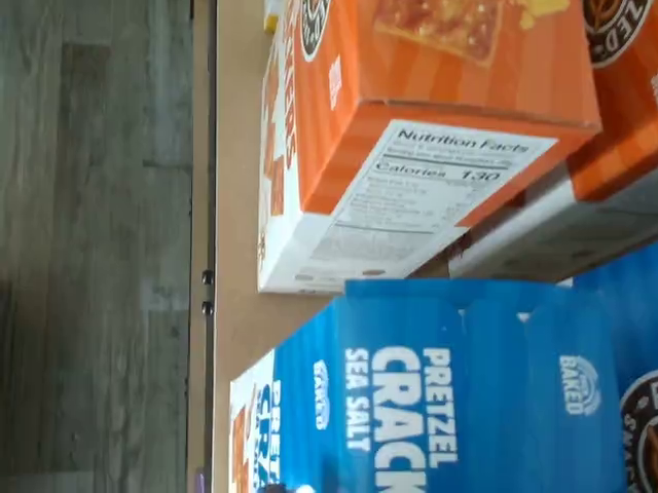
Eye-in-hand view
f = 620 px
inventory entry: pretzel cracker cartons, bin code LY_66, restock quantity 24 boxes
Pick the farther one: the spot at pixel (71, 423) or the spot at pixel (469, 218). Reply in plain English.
Of the pair the spot at pixel (71, 423) and the spot at pixel (469, 218), the one farther out is the spot at pixel (71, 423).
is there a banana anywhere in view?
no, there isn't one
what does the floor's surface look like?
it has a greyish wood-grain plank pattern.
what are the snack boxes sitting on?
they're sitting on a flat tan shelf above a grey wood-look floor.
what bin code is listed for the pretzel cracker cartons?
LY_66
